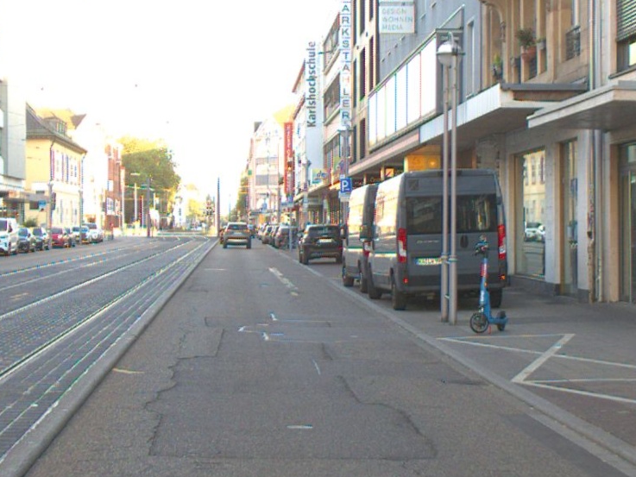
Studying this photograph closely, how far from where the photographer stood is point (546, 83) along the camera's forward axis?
3048 cm

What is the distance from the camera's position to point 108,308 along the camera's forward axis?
24411mm

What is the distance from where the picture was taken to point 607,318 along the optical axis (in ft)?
72.6

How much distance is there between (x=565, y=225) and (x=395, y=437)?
1979 centimetres

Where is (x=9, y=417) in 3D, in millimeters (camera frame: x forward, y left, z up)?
(10373, 2304, -1278)

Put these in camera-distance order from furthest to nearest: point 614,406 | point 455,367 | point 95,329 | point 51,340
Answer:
point 95,329
point 51,340
point 455,367
point 614,406

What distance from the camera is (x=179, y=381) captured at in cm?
1376

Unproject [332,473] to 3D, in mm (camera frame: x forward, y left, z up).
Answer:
(8776, -91, -1413)

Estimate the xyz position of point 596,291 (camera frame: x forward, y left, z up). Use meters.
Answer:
(26.88, -5.35, -0.97)

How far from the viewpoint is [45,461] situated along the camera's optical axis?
892 cm

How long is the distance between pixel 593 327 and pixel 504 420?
9.45 meters

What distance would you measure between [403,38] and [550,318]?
34.5m

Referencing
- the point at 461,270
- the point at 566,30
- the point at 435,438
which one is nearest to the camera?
the point at 435,438

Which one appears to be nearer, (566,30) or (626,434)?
(626,434)

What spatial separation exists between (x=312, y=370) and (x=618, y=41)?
12.9 m

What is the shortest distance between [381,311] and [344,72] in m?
53.7

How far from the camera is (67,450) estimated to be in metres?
9.44

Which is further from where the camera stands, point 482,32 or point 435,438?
point 482,32

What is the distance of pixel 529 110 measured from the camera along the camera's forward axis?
94.0 ft

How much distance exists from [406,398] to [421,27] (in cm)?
3883

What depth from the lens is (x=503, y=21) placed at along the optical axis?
1378 inches

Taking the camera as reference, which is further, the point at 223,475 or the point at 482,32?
the point at 482,32

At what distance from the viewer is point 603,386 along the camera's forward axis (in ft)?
44.8
